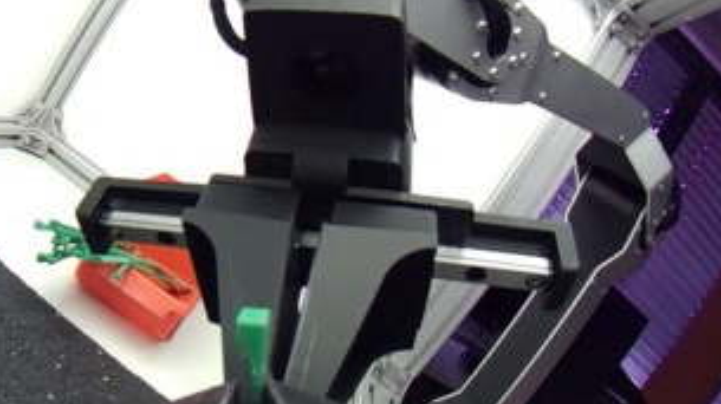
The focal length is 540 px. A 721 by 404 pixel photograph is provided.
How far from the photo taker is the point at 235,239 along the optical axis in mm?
139

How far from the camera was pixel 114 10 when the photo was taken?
2.621ft

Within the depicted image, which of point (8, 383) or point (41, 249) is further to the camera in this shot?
point (41, 249)

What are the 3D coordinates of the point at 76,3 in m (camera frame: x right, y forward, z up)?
(-0.448, 0.751, 0.341)

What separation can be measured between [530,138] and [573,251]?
0.69 metres

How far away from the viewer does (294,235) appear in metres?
0.15

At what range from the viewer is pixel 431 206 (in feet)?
0.52

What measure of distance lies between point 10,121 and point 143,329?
47.5cm

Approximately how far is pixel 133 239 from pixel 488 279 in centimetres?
11.7

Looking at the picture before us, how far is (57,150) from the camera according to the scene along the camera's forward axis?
801 mm

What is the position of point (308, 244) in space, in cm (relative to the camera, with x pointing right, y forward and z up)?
(-1.5, 15.9, -1.3)

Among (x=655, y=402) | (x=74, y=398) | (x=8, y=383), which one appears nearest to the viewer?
(x=8, y=383)

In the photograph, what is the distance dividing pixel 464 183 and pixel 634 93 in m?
2.22

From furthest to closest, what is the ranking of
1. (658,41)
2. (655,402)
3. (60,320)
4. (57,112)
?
(658,41), (655,402), (57,112), (60,320)

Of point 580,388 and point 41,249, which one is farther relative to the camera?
point 580,388

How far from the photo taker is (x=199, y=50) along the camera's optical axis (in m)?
0.82

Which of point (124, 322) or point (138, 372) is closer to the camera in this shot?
point (138, 372)

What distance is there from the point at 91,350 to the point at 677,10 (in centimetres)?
86.5

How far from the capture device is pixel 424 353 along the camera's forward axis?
813 millimetres

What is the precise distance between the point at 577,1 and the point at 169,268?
0.78 m

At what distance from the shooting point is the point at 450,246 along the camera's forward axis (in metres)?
0.17

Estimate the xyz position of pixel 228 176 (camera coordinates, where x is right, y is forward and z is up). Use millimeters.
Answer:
(-40, 160, 8)

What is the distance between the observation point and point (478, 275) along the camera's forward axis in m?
0.16
